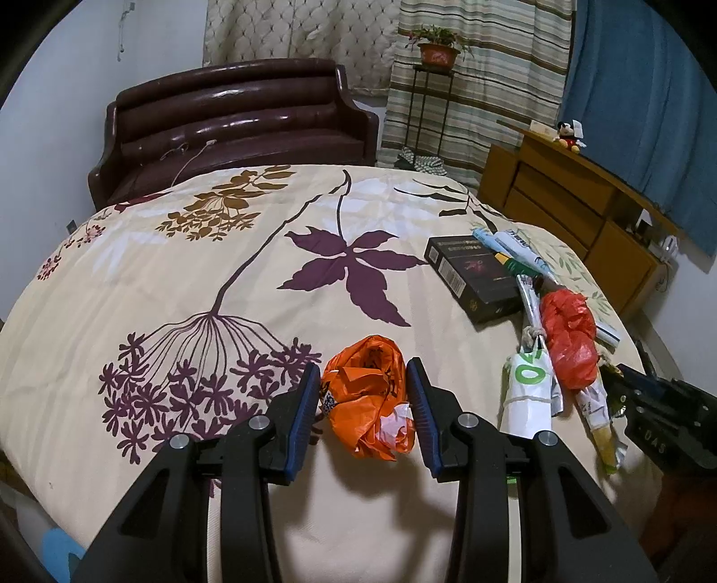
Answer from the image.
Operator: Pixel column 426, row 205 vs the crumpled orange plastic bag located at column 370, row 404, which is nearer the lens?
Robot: crumpled orange plastic bag located at column 370, row 404
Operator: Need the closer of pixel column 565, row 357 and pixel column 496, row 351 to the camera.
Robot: pixel column 565, row 357
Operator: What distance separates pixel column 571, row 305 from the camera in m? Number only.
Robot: 0.164
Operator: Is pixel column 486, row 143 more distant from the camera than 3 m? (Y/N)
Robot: N.
